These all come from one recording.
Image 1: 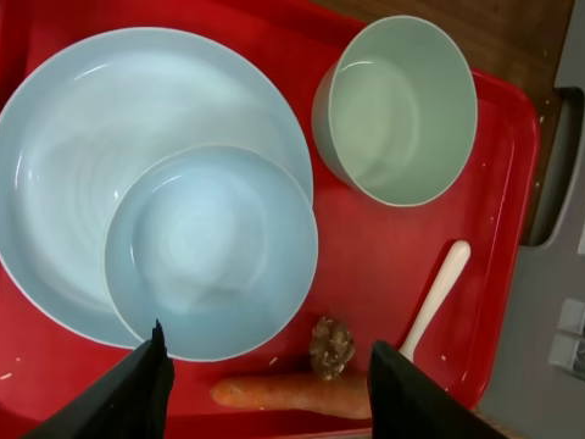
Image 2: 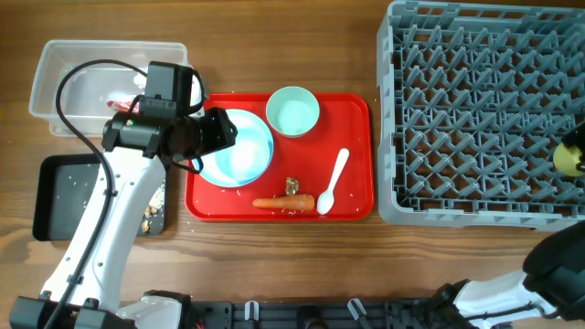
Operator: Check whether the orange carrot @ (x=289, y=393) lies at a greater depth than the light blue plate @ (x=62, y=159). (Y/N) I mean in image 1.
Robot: Y.
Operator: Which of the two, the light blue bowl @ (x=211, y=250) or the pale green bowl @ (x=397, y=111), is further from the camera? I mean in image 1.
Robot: Farther: the pale green bowl
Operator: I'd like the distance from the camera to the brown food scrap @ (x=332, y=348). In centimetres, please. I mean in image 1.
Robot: I'd say 29.0 centimetres.
